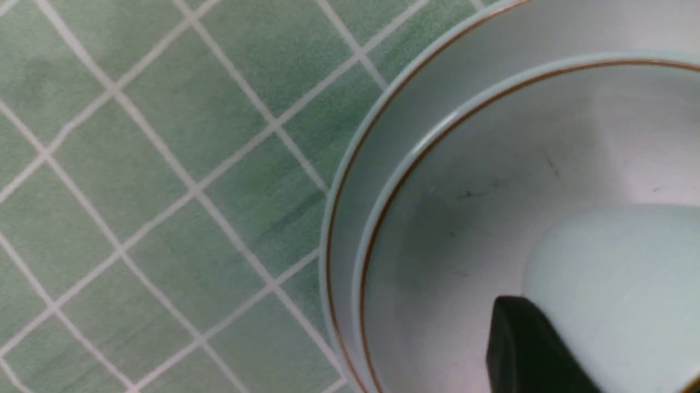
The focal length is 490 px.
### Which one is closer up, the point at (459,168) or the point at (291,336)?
The point at (459,168)

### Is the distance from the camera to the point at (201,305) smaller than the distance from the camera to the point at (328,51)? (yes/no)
No

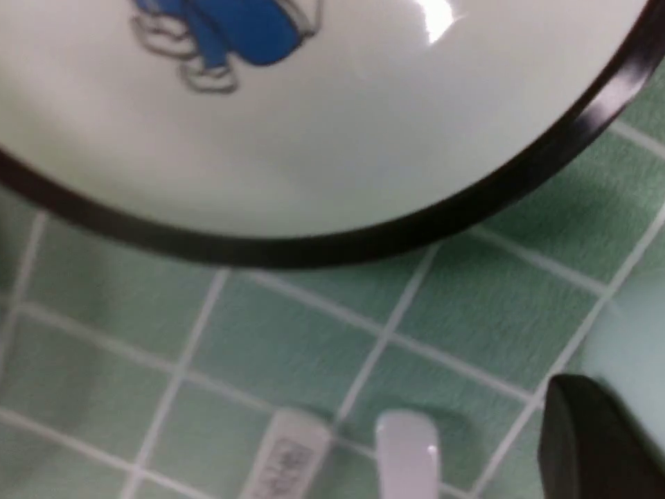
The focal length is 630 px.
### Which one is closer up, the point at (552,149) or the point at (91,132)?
The point at (552,149)

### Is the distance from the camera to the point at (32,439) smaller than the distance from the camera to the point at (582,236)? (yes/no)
No

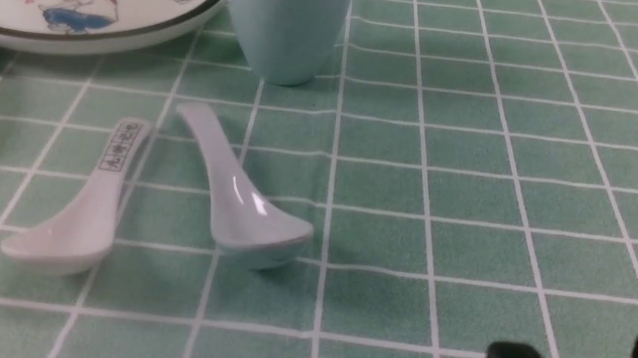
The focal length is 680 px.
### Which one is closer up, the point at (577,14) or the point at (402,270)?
The point at (402,270)

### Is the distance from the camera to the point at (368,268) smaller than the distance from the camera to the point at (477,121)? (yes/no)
Yes

